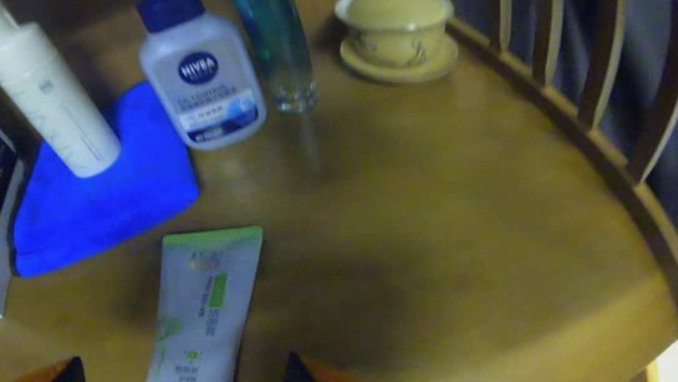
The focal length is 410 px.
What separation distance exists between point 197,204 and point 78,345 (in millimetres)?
117

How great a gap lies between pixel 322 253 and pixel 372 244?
0.025 m

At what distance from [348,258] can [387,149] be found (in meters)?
0.082

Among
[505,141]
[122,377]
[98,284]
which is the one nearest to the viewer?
[122,377]

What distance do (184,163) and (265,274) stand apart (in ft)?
0.297

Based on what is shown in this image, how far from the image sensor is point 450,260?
19.2 centimetres

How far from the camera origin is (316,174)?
237 mm

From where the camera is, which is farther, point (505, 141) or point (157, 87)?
point (505, 141)

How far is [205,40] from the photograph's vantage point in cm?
19.0

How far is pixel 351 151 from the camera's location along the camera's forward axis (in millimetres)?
246

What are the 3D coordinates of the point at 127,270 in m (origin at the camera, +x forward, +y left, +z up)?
(0.201, 0.116, -0.052)

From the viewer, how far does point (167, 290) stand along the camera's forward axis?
0.187 m

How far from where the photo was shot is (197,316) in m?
0.175

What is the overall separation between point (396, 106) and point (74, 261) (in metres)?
0.237

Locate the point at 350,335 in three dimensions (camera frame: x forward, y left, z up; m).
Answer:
(0.172, -0.009, -0.072)

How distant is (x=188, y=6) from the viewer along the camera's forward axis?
180 millimetres

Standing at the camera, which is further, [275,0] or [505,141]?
[505,141]

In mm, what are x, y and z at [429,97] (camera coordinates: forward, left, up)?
(271, -66, 71)

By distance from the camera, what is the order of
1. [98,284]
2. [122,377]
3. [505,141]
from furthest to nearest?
[505,141]
[98,284]
[122,377]

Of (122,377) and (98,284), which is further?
(98,284)

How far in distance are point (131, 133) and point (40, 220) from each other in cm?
9.4

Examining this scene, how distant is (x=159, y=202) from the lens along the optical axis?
0.214 m

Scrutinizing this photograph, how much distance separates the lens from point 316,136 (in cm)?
25.7
